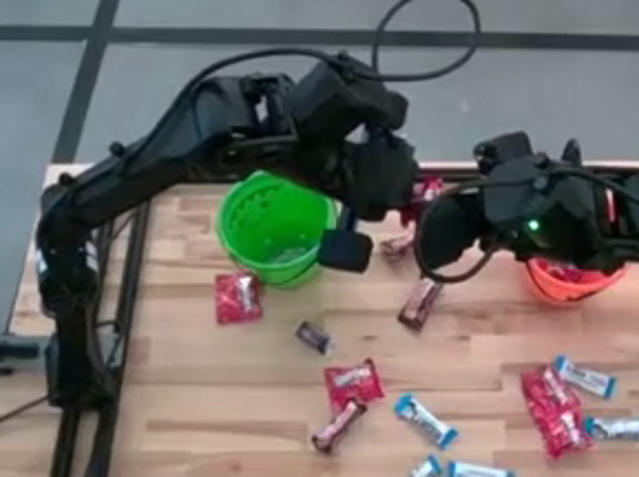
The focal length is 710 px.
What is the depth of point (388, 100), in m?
0.705
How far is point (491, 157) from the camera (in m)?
0.621
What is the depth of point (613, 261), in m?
0.620
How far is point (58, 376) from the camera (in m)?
0.889
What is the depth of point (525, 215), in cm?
55.0
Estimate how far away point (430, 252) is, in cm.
63.3
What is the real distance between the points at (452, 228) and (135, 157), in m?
0.284
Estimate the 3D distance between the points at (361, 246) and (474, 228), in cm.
11.3
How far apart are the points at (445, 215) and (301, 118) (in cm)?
15.0
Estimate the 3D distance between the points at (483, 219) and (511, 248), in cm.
3.8
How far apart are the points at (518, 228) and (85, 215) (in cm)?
39.0
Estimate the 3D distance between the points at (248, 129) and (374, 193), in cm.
13.4
